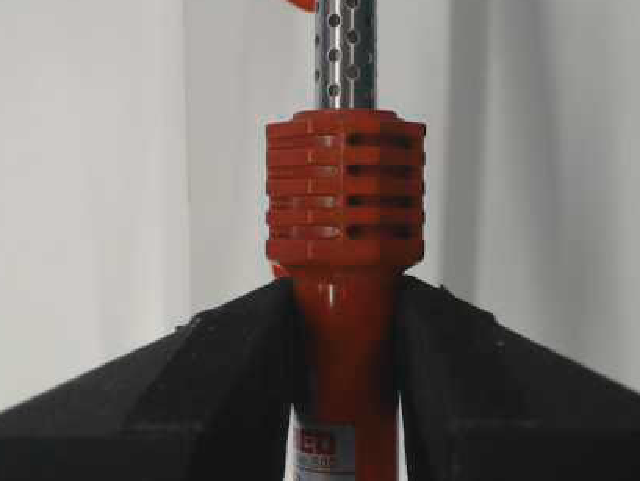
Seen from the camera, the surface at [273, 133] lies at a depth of fifteen centimetres.
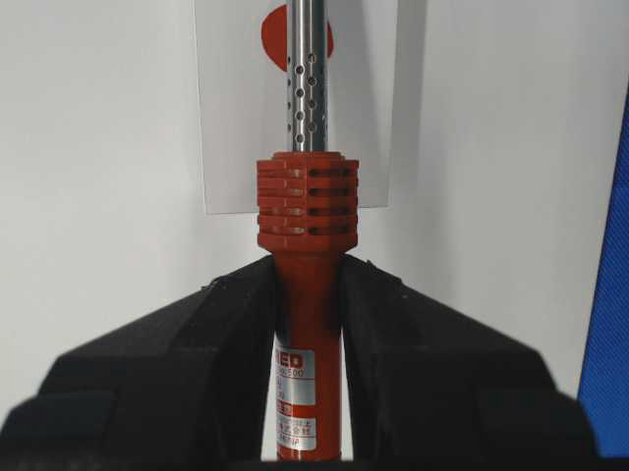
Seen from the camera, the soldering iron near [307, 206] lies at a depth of fifteen centimetres.
